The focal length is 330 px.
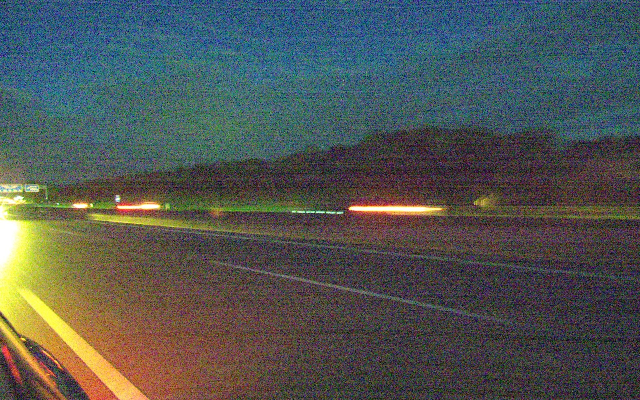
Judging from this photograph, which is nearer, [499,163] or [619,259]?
[619,259]

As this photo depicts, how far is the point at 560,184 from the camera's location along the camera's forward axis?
2671 cm

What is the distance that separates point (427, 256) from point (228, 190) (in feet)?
176

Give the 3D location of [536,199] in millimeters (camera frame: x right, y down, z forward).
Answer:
(17660, 51, 26538)

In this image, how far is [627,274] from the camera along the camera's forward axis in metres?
6.12

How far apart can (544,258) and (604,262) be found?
1050mm

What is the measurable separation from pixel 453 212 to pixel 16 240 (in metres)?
18.4

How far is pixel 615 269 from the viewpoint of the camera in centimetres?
657

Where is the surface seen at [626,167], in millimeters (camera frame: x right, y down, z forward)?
(22164, -2157, 23694)

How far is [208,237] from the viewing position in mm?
13929

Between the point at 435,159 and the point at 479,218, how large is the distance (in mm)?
25786

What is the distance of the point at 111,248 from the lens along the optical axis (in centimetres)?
1123

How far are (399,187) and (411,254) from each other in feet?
94.6

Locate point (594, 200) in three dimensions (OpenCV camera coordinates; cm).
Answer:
(1998, 13, 2381)

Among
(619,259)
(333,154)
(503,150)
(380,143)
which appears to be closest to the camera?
(619,259)

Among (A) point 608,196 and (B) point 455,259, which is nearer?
(B) point 455,259

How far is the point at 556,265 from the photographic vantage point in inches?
275

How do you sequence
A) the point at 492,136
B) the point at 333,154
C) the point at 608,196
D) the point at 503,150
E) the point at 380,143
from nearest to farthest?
the point at 608,196
the point at 503,150
the point at 492,136
the point at 380,143
the point at 333,154

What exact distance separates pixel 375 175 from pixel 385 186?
1818mm

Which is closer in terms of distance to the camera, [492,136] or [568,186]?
[568,186]

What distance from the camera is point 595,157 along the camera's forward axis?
85.2 feet

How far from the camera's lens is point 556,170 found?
1110 inches

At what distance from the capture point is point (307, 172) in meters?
46.1
